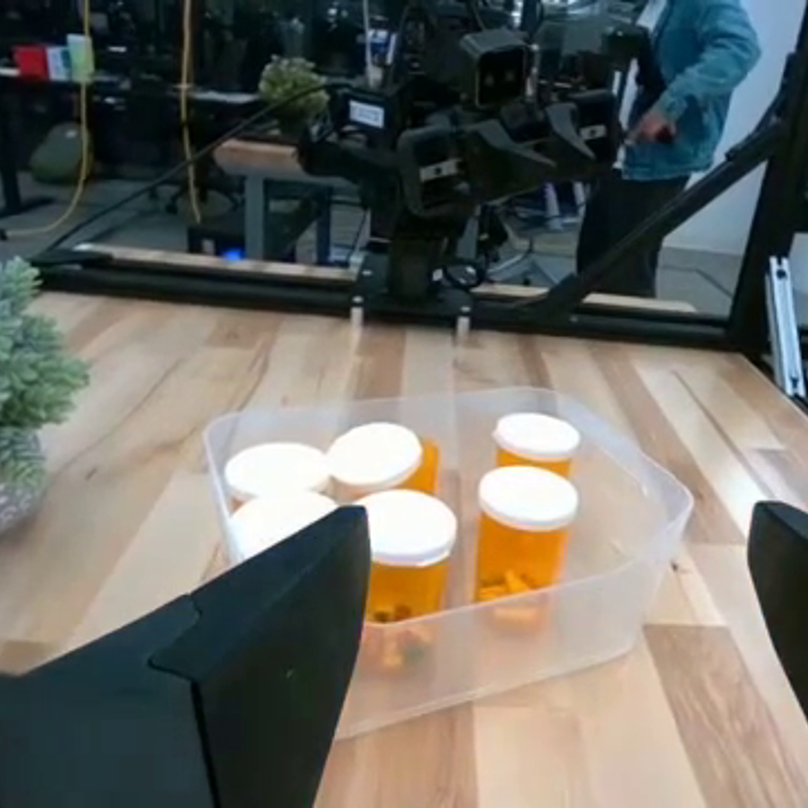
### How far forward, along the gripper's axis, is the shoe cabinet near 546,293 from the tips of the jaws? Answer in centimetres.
No shoe cabinet in view, so I can't say.

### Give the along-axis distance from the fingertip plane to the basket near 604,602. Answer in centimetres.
~18.0 centimetres.

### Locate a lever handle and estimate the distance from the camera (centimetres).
I can't find the lever handle in this picture.

